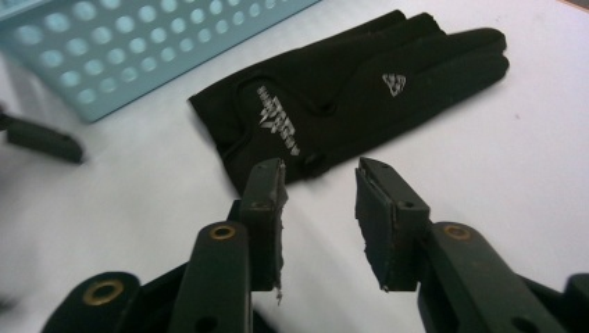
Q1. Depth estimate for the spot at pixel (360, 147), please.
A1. 179 mm

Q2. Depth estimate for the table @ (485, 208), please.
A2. 160 mm

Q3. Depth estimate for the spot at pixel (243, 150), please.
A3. 176 mm

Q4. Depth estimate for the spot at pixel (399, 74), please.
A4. 191 mm

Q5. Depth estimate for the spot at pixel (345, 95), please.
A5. 189 mm

